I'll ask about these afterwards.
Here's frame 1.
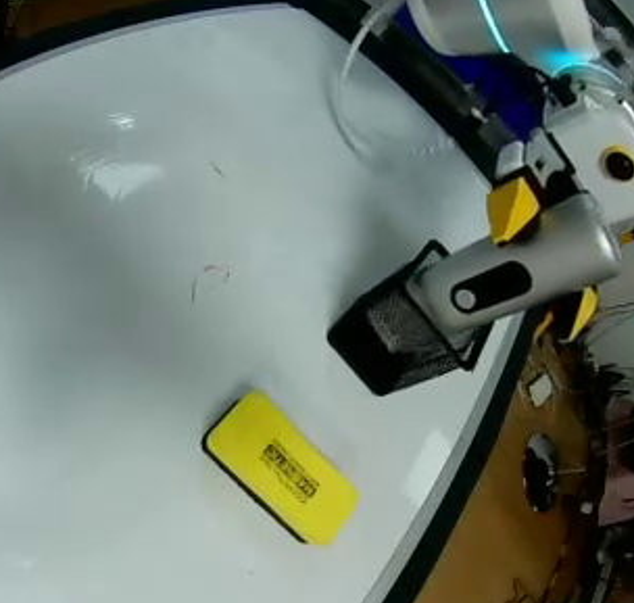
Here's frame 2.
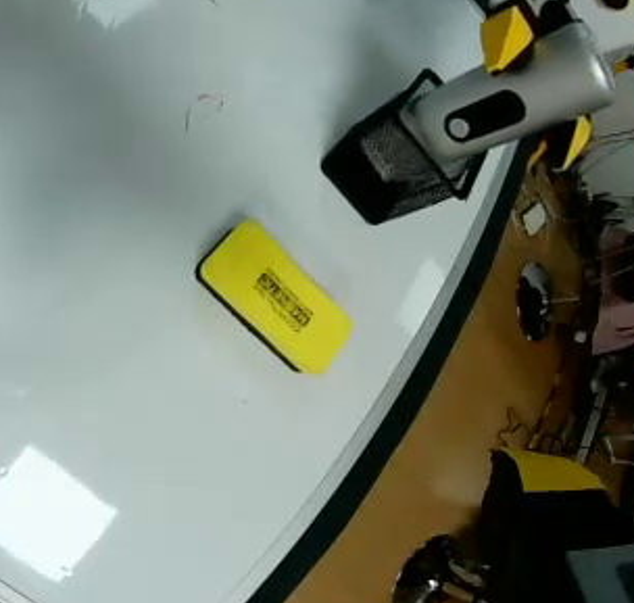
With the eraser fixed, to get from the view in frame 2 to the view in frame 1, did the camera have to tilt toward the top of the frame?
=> Yes
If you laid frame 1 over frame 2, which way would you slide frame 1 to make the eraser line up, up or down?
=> Up
